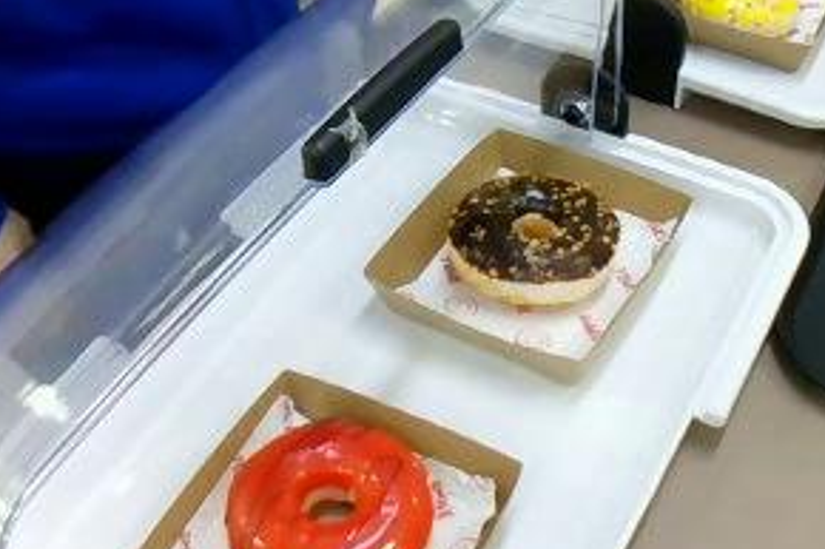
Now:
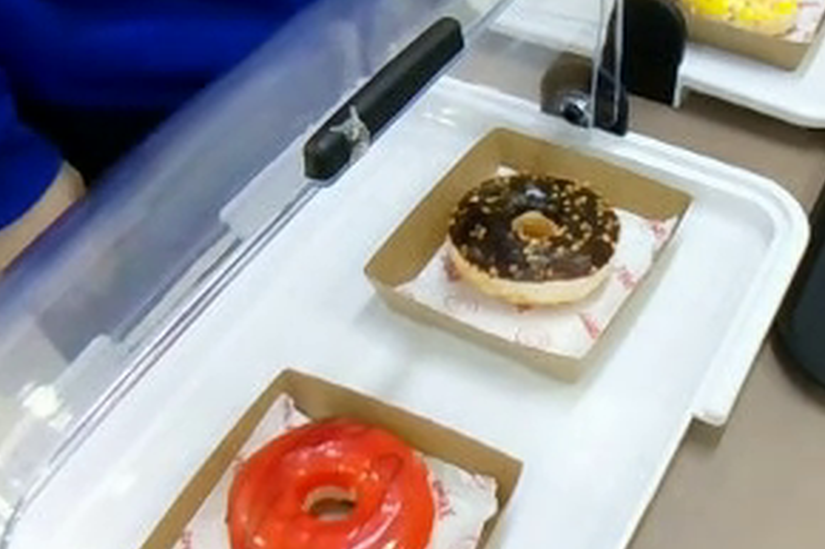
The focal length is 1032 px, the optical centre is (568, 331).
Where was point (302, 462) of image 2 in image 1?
[302, 463]
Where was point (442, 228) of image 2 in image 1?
[442, 230]
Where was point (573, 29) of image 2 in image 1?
[573, 31]
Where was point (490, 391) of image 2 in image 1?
[490, 392]
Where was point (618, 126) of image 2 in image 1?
[619, 128]
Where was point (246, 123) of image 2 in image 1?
[245, 124]
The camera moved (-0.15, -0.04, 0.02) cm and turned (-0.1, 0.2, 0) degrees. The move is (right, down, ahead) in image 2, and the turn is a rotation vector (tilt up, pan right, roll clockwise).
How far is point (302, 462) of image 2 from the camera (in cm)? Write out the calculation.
Match in image 1: (302, 463)
Lens distortion: small
Without the rotation = (302, 463) rotated by (0.1, -0.2, 0) degrees = (298, 461)
Disparity in x = 298 - 302 = -4 px, too small to triangulate
Depth ≈ 44.7 cm
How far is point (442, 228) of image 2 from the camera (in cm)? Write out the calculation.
Match in image 1: (442, 230)
Lens distortion: small
Without the rotation = (442, 230) rotated by (0.1, -0.2, 0) degrees = (438, 228)
Disparity in x = 438 - 442 = -4 px, too small to triangulate
Depth ≈ 58.4 cm
